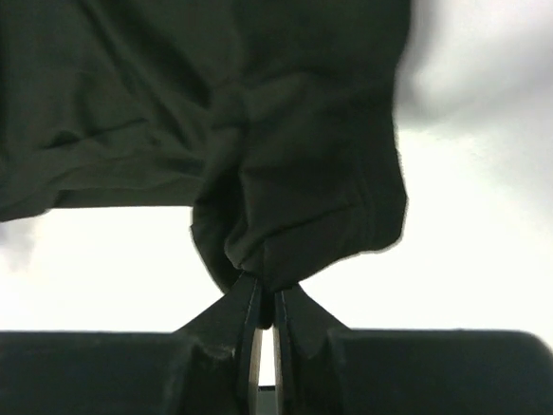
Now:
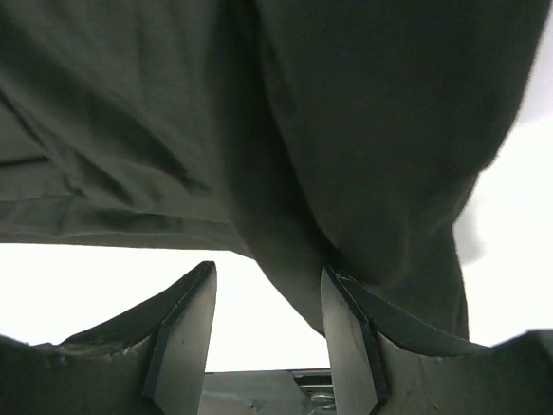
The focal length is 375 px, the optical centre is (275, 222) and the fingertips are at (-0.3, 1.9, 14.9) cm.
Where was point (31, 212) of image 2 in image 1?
[127, 166]
